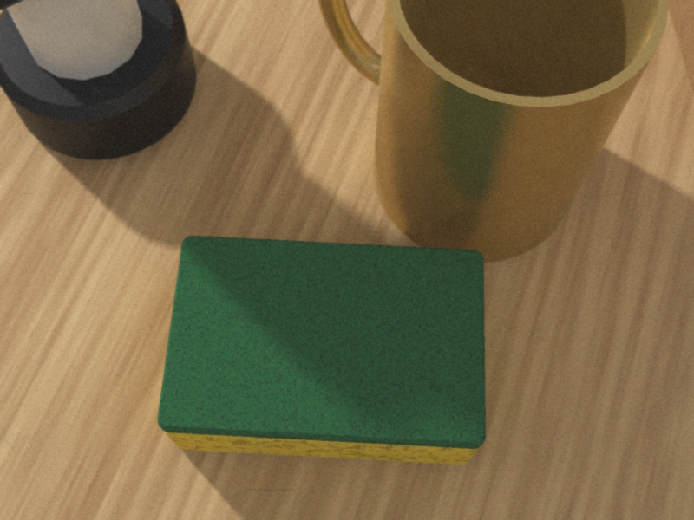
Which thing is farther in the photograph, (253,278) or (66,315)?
(66,315)

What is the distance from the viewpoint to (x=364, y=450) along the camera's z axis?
10.70 inches

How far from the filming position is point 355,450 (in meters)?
0.273

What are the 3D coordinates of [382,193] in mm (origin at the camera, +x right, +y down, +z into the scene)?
(13, -25, 318)

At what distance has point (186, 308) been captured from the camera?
0.273 metres

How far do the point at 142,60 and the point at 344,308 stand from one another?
11.9 centimetres

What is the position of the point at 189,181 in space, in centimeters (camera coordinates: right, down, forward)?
(-6.0, -3.0, 32.9)

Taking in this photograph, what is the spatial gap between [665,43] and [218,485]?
251 millimetres

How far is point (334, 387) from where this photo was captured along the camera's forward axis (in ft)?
0.863

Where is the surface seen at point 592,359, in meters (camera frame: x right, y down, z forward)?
(0.086, 0.035, 0.303)

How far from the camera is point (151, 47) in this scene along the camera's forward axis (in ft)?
1.021

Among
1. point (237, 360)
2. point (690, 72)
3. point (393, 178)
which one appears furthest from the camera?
point (690, 72)

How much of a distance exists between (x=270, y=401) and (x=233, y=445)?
0.086 ft

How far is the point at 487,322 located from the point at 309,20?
14.9cm

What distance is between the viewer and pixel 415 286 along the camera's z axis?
10.88 inches

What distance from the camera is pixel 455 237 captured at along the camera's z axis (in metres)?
0.301

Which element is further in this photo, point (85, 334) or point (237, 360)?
point (85, 334)

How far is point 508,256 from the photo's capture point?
31.5 cm

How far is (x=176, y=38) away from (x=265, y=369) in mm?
131

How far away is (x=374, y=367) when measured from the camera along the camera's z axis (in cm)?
26.6

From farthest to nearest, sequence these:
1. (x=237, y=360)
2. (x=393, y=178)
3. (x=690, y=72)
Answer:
(x=690, y=72) → (x=393, y=178) → (x=237, y=360)

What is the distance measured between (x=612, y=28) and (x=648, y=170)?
0.081 m

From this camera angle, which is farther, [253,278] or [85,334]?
[85,334]
